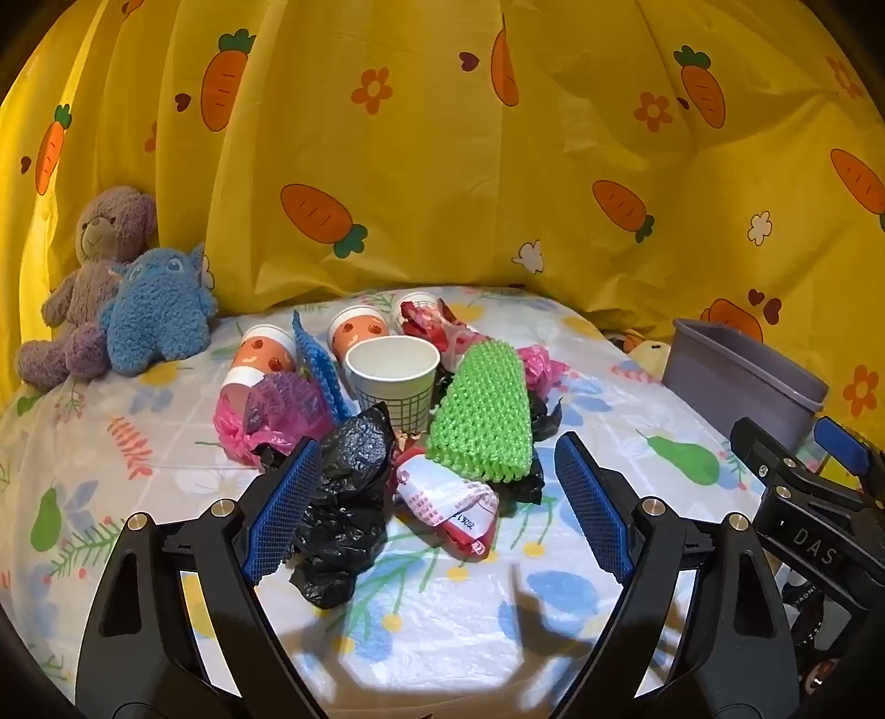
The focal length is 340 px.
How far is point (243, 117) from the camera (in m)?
0.30
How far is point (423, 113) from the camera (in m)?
0.39
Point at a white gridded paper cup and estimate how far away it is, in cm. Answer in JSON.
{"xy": [391, 370], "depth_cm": 24.2}
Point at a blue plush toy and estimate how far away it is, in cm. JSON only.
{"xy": [161, 308], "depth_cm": 33.7}
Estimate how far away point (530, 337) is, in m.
0.43
